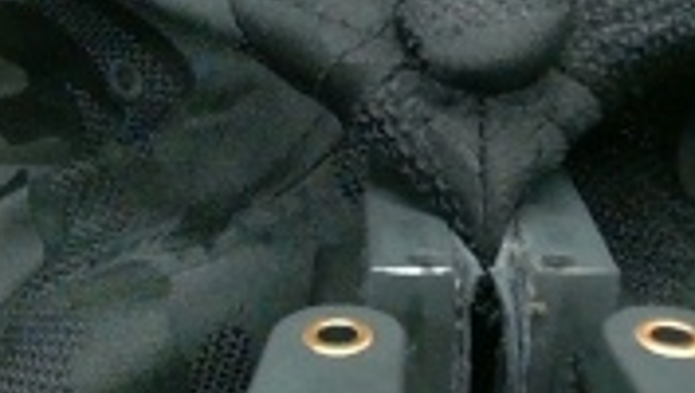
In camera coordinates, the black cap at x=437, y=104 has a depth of 96 mm.
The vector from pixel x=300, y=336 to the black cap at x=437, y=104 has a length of 33 mm.
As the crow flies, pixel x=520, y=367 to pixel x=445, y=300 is 11 mm.
